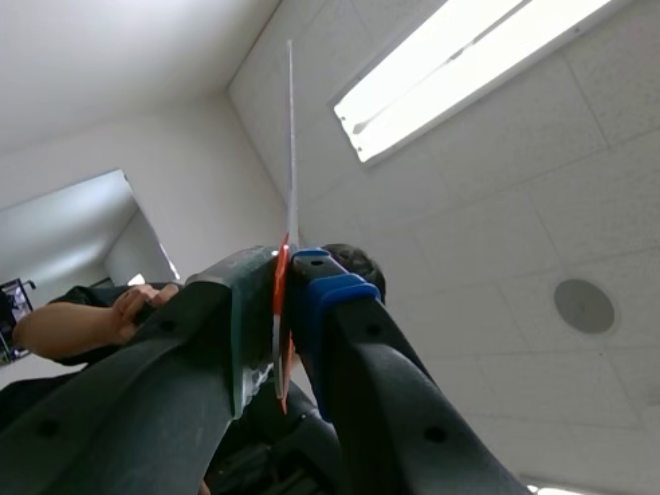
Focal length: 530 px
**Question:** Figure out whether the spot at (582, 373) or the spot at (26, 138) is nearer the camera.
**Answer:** The spot at (582, 373).

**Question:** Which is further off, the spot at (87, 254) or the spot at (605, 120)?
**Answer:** The spot at (87, 254).

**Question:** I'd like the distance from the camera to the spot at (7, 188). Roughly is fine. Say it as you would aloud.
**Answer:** Seven feet.

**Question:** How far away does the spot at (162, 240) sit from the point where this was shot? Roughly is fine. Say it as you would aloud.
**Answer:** Eight feet.

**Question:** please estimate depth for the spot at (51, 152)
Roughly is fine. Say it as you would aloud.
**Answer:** Eight feet.

